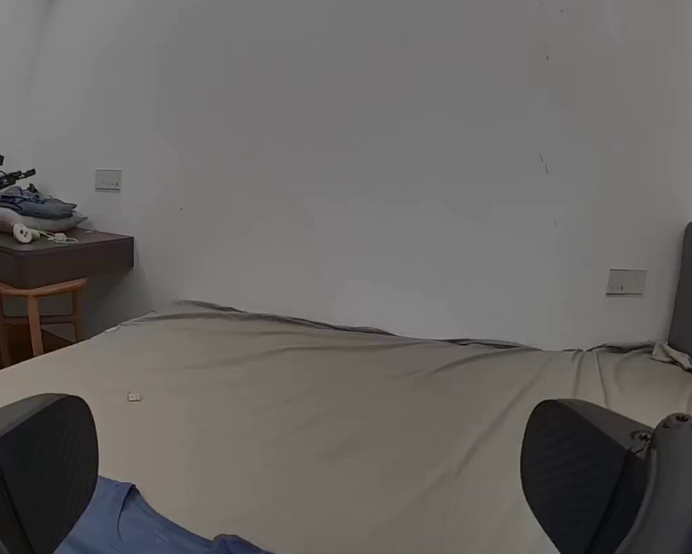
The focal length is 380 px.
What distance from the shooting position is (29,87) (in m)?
1.471

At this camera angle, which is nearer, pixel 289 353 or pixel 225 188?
pixel 289 353

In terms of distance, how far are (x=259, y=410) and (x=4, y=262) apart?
103.8 cm

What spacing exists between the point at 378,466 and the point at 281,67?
1324 millimetres

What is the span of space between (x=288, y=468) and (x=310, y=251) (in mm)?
878

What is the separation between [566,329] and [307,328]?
0.958 meters

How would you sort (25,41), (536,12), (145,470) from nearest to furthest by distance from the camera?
(145,470) → (536,12) → (25,41)

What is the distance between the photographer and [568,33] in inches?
41.22

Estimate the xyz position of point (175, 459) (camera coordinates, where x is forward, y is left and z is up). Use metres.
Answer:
(0.585, 0.289, -0.333)

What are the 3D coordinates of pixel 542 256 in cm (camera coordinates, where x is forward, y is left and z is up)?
(124.0, -69.5, 5.1)

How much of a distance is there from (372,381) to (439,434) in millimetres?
273

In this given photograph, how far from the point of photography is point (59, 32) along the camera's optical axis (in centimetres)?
139.6

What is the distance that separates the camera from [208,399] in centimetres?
80.2

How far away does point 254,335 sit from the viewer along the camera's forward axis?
1.223 m

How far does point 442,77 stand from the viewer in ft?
3.858

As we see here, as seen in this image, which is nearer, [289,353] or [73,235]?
[289,353]

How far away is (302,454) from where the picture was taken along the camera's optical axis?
26.21 inches

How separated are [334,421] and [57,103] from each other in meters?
2.045

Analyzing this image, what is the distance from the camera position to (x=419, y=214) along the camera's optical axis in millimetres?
1288

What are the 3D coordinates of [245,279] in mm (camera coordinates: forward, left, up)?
(1448, 390, -13)

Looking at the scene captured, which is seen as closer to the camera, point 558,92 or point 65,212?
point 558,92

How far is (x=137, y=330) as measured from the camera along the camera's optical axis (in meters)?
1.114

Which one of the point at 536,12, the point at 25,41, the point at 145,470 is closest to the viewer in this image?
the point at 145,470
